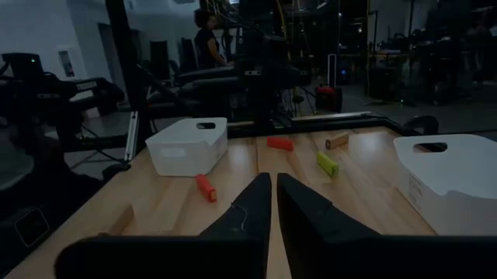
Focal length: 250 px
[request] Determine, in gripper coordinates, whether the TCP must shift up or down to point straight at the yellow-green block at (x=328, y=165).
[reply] It's down.
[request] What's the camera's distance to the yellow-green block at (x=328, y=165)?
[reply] That's 497 mm.
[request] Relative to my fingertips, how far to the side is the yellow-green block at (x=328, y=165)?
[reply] About 142 mm to the right.
